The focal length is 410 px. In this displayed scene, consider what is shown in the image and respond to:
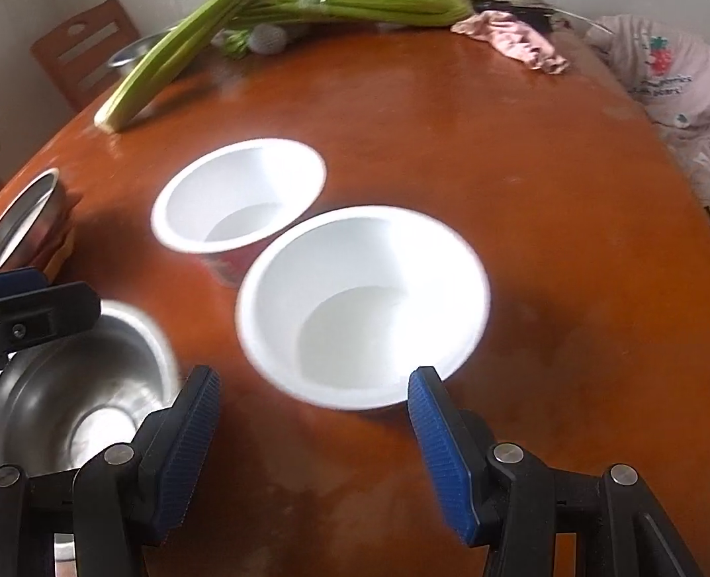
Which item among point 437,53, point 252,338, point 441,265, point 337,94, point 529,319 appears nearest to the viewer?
point 252,338

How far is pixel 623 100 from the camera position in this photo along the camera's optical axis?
380 millimetres

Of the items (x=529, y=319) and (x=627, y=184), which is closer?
(x=529, y=319)

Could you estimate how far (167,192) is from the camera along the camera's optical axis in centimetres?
24.0

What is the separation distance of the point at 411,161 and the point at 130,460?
0.302m

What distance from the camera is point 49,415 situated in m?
0.187

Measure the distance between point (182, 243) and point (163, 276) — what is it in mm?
75

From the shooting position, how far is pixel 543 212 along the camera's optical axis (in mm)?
273

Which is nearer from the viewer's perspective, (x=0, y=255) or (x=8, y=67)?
(x=0, y=255)

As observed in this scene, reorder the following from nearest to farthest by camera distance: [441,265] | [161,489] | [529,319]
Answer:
[161,489]
[441,265]
[529,319]

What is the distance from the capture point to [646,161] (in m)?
0.305

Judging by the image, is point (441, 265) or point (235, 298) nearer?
point (441, 265)

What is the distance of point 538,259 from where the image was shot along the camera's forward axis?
247 mm

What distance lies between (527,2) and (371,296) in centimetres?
83.9

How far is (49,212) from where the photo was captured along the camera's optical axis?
244 millimetres

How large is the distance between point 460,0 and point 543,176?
42.9 cm

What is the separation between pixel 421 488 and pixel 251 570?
0.284 feet

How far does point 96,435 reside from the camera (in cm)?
18.9

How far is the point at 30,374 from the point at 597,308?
34.3cm

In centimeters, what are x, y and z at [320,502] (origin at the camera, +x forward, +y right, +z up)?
(16.9, -1.4, -9.8)

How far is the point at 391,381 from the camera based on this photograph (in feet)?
0.652

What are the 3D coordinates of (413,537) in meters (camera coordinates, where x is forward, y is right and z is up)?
(0.155, 0.028, -0.110)

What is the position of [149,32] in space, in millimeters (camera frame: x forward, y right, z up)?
(1072, -688, 878)
